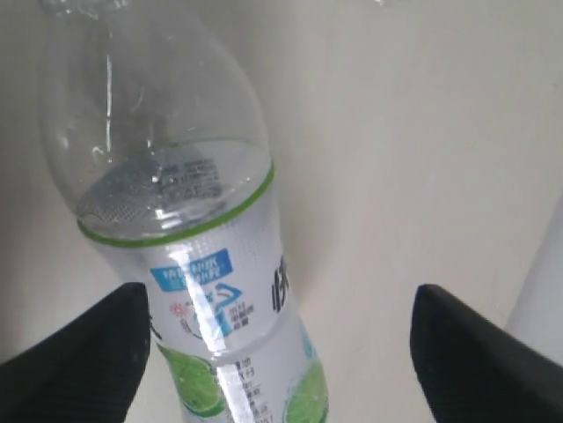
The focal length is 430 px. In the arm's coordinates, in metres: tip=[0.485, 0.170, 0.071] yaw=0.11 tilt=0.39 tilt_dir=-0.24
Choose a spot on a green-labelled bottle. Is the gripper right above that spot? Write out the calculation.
Green-labelled bottle: pixel (211, 264)
Spot straight below the gripper: (254, 260)
Error right in the picture ≈ -0.015 m
Error up in the picture ≈ 0.004 m
Picture right, in the arm's axes = (cos(yaw), sin(yaw)) = (cos(0.11), sin(0.11)) = (0.994, 0.110)
Picture up, in the arm's axes = (-sin(yaw), cos(yaw)) = (-0.110, 0.994)
Move = error right * picture right + error up * picture up = -0.015 * (0.994, 0.110) + 0.004 * (-0.110, 0.994) = (-0.015, 0.002) m
Target = tip + move = (0.485, 0.170) + (-0.015, 0.002) = (0.470, 0.172) m
Distance to move = sqrt((-0.015)^2 + 0.002^2) = 0.015 m
Lined up (within 0.02 m)? 0.015 < 0.02, so yes
